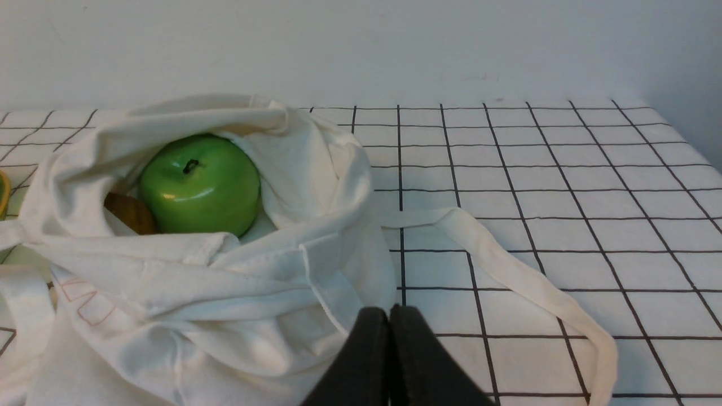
i need the depth for the loose bag strap seen at [496, 259]
Use cm. -> About 35.9 cm
Along the viewing direction, how far away is the spot at [254, 331] (cm)? -> About 26.3 cm
Is the spot at [13, 198] or the spot at [589, 314] the nearer one? -> The spot at [589, 314]
Estimate the distance that separates the spot at [254, 331] and the loose bag strap seen at [496, 259]. Use cm. -> About 17.8 cm
